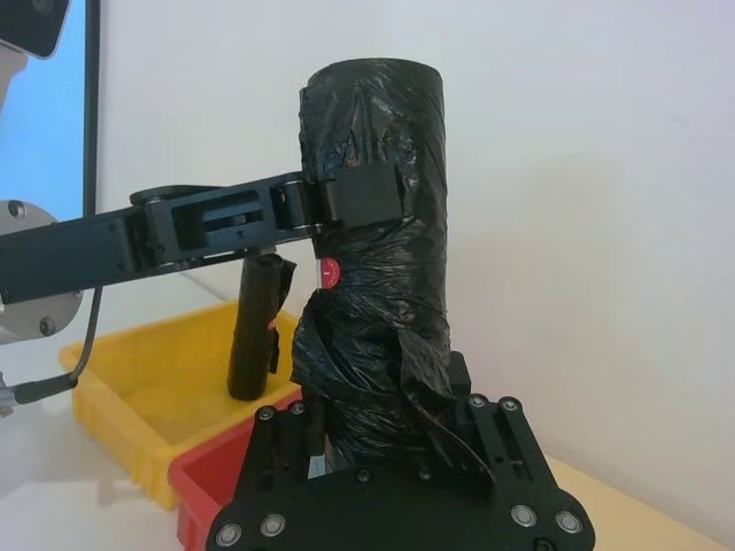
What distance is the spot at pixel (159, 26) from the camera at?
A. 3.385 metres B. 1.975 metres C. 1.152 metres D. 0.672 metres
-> D
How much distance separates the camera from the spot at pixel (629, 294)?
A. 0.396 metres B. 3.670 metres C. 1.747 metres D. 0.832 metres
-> A
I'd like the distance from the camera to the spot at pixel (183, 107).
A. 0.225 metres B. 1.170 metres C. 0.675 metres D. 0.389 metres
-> C
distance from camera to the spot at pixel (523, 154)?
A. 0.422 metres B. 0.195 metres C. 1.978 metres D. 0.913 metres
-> A
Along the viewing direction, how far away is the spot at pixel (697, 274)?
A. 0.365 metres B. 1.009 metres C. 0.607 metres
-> A
